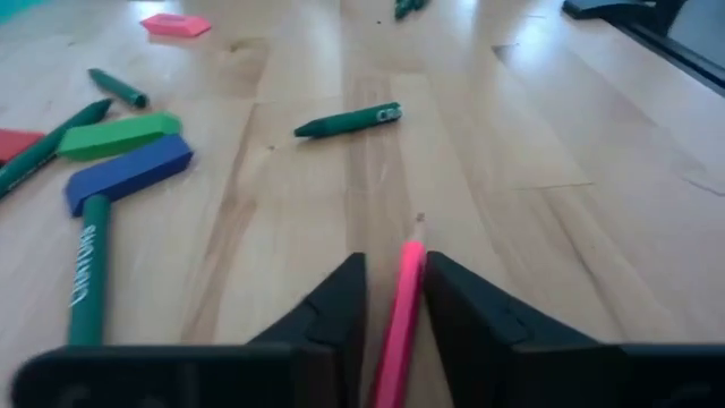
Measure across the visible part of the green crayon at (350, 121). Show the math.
Real size ≈ 5.5 cm
Opposite edges: (294, 134), (401, 110)
Apparent size = √((401 - 294)² + (134 - 110)²) = 110 px
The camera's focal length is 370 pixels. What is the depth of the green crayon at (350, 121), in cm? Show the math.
Depth = focal length × real size / apparent size = 370 × 5.5 / 110 = 18.5 cm
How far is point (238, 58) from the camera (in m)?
0.25
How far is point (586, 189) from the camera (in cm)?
15.2
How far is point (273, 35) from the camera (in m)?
0.28
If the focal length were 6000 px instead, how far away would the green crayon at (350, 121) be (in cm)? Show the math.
Depth = focal length × real size / apparent size = 6000 × 5.5 / 110 = 300.0 cm
